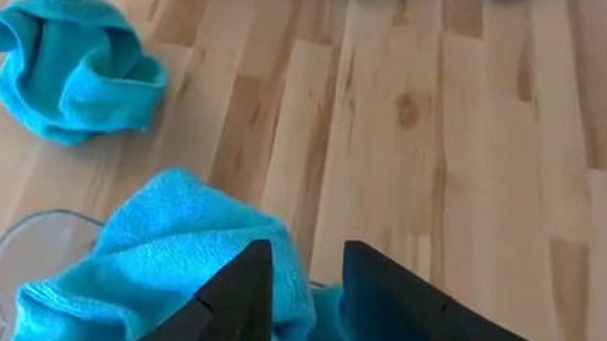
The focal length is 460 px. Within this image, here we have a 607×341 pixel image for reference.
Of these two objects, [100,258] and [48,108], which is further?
[48,108]

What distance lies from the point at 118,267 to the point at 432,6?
0.393 meters

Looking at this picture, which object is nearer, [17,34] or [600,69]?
[17,34]

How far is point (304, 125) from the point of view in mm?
387

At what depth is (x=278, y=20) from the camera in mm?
434

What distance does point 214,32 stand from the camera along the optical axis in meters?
0.418

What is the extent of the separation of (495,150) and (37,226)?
0.372 m

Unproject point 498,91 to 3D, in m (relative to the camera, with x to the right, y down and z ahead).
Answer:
(0.176, -0.071, 0.428)

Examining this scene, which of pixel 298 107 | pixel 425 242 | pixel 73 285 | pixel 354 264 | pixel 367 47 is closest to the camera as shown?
pixel 354 264

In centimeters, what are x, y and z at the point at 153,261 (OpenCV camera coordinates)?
(-7.1, 4.3, 21.0)

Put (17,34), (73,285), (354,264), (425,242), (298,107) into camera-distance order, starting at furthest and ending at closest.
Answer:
(298,107) > (425,242) > (17,34) > (73,285) > (354,264)

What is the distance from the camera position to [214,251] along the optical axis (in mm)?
208

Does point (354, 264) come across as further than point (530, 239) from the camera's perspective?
No

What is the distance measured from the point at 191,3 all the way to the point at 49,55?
156 mm

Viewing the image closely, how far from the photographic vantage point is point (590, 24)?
1.575 ft

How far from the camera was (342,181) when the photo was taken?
0.368m

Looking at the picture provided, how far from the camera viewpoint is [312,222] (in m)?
0.350

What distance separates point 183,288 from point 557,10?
47.1 centimetres

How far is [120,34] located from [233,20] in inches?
4.53

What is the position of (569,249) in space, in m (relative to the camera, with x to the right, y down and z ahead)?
(0.208, 0.062, 0.368)

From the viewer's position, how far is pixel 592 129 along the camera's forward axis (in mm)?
422

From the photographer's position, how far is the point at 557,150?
0.408 meters

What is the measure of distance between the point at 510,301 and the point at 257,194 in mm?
205
